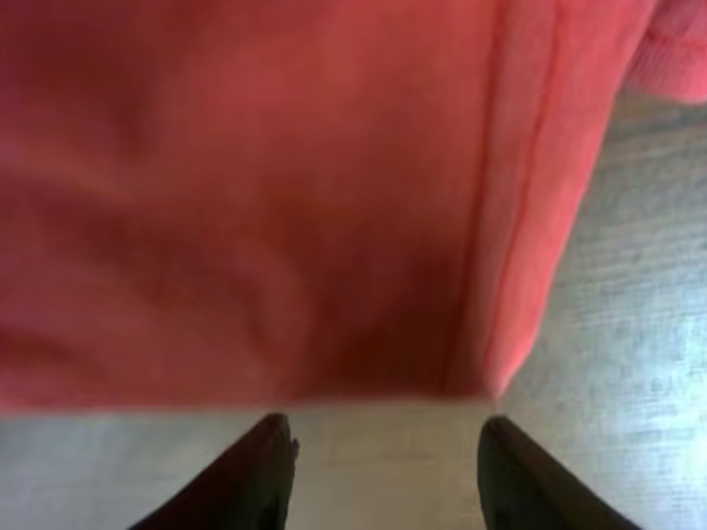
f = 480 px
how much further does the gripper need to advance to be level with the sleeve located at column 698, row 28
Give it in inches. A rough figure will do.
1 in
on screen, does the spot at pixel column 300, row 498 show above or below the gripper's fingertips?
below
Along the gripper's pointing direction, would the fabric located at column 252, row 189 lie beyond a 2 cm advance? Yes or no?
yes
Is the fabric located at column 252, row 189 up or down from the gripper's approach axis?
up
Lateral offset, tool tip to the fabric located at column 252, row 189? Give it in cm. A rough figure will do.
3 cm to the left
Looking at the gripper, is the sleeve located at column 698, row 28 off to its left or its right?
right
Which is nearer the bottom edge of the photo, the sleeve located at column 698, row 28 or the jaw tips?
the jaw tips
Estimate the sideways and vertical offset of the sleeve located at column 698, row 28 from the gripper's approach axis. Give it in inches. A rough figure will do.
2 in to the right, 3 in up
